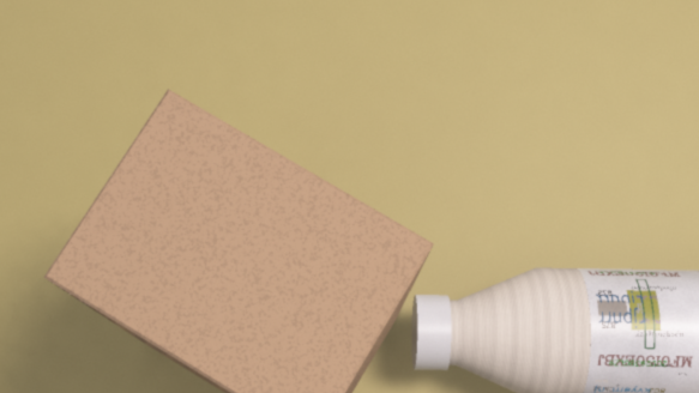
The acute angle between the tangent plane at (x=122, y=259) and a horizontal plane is 0°.
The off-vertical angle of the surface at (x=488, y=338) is 63°.
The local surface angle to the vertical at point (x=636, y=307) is 73°.
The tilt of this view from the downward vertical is 14°.
